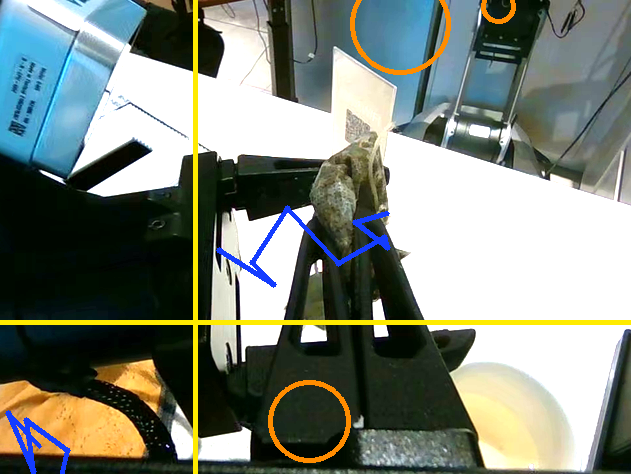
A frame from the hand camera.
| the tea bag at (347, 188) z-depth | 119 mm |
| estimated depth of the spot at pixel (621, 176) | 1168 mm |
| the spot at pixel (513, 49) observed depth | 1072 mm |
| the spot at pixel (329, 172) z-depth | 121 mm |
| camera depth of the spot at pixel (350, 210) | 117 mm |
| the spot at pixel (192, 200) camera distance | 157 mm |
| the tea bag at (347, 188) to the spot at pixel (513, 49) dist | 1166 mm |
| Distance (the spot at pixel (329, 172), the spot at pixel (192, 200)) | 62 mm |
